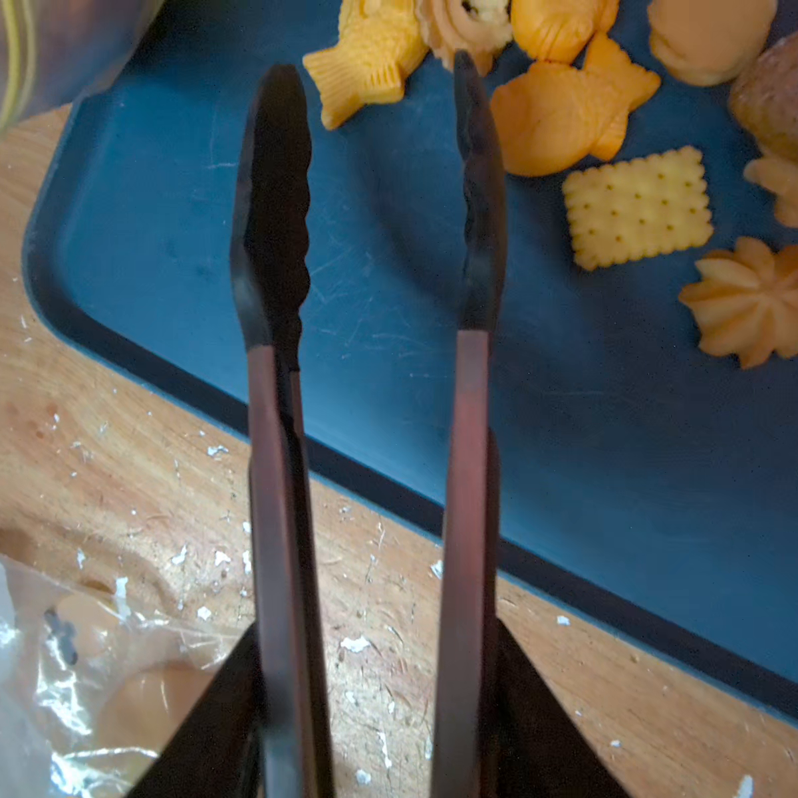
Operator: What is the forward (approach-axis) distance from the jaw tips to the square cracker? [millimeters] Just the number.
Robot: 108
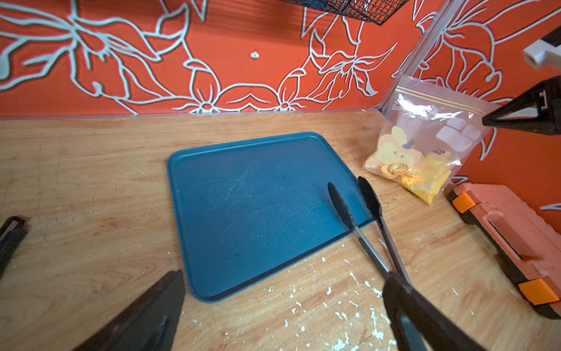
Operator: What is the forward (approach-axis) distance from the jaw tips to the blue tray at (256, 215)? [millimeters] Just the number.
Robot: 216
